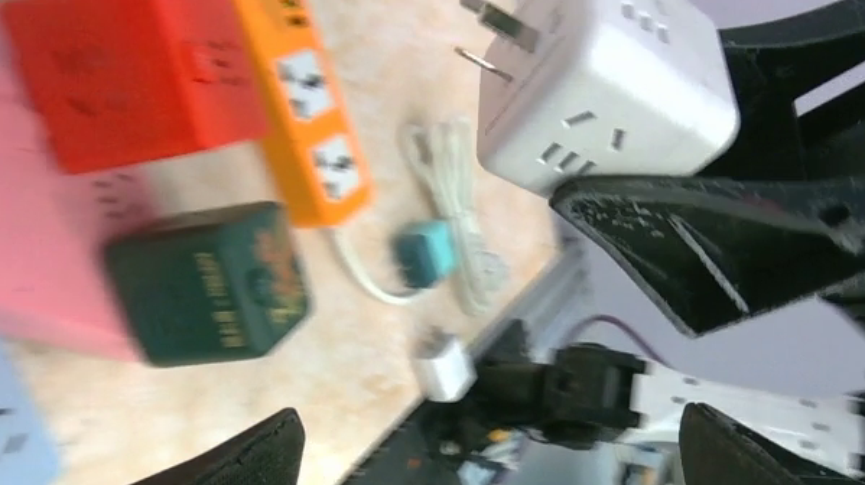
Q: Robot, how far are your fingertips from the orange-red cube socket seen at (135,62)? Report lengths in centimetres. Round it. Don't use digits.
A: eighteen centimetres
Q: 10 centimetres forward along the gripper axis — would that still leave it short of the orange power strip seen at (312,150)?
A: yes
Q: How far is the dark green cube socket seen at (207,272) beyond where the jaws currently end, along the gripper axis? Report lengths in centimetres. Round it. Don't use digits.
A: nine centimetres
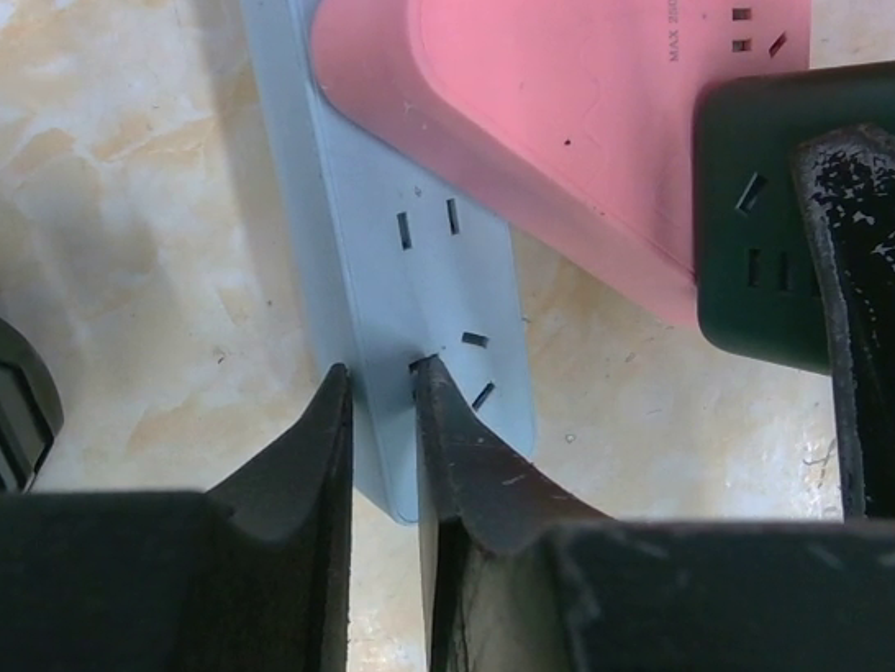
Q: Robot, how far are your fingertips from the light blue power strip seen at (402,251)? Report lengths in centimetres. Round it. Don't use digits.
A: three centimetres
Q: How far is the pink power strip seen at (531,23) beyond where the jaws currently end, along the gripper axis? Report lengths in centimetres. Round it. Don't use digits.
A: three centimetres
